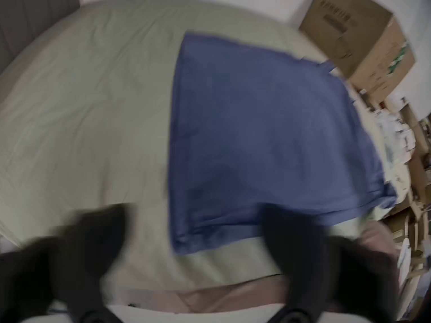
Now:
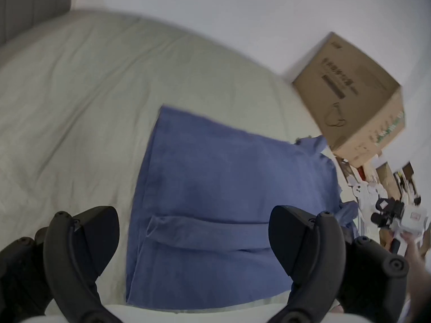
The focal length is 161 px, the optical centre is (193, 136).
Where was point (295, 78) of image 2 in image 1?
[300, 23]
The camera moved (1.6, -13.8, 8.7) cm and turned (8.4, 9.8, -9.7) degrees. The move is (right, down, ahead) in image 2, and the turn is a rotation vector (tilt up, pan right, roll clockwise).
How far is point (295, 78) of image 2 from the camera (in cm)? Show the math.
In image 1: (300, 23)
Lens distortion: too large to triangulate
Depth ≈ 94.0 cm
